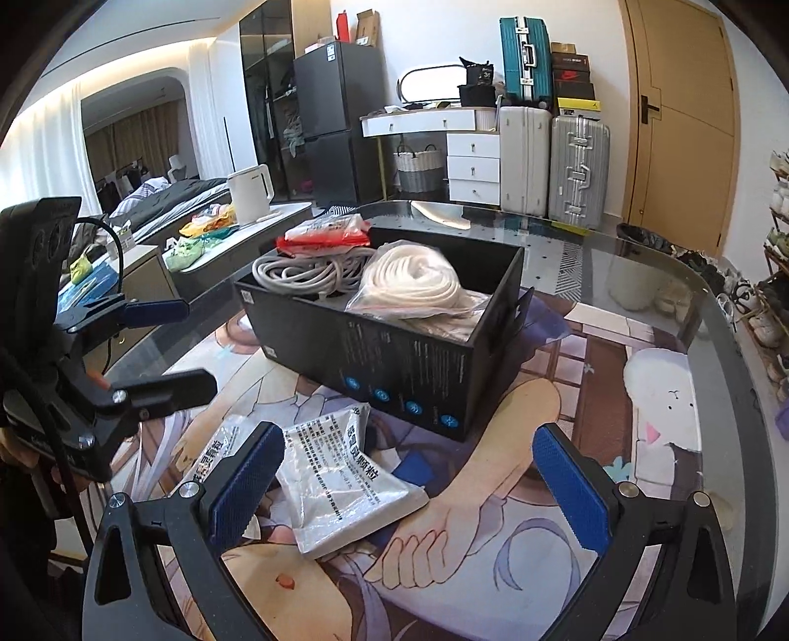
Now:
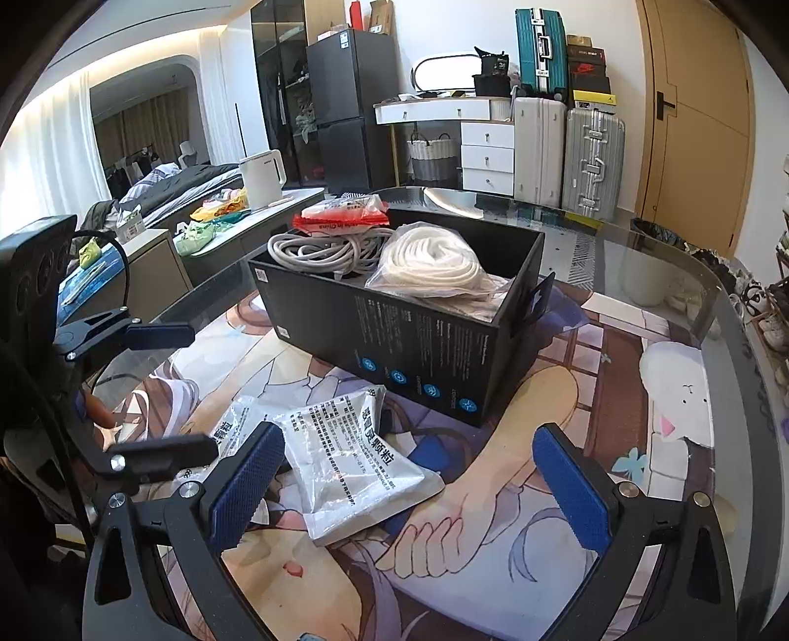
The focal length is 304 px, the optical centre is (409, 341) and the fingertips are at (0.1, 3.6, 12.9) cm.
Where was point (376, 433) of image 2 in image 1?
[361, 451]
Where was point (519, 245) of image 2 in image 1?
[498, 260]
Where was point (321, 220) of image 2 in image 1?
[303, 242]
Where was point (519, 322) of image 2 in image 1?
[499, 337]
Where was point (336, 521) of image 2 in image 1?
[324, 535]
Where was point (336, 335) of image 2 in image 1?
[321, 355]
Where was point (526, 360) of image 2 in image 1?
[508, 373]
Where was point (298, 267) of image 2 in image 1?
[281, 290]
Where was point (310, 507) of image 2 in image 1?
[299, 522]
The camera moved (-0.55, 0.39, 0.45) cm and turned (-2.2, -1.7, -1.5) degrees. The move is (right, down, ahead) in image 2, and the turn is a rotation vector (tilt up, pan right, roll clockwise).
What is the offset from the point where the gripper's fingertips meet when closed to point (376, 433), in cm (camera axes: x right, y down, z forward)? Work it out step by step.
Same point in image 1: (361, 451)
Lens distortion: small
Without the rotation = (361, 451) rotated by (2.2, 1.7, 1.5) degrees = (368, 436)
Shift in x = 368 - 376 = -8 px, too small to triangulate
Depth ≈ 14.7 cm
Right of the camera ≈ -1.6 cm
Down from the camera ≈ 4.6 cm
Offset = (right, down, depth) - fingertips = (-1.6, 4.6, 14.7) - (0.1, 3.6, 12.9) = (-1.7, 1.0, 1.8) cm
Between the fingers? maybe
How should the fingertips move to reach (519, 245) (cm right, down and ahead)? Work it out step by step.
Same point in image 1: (498, 260)
Lens distortion: small
Without the rotation = (498, 260) rotated by (2.2, 1.7, 1.5) degrees = (511, 249)
Shift in x = 511 - 519 = -8 px, too small to triangulate
Depth ≈ 20.0 cm
Right of the camera ≈ 7.9 cm
Down from the camera ≈ -6.9 cm
Offset = (right, down, depth) - fingertips = (7.9, -6.9, 20.0) - (0.1, 3.6, 12.9) = (7.8, -10.5, 7.1) cm
Between the fingers? no
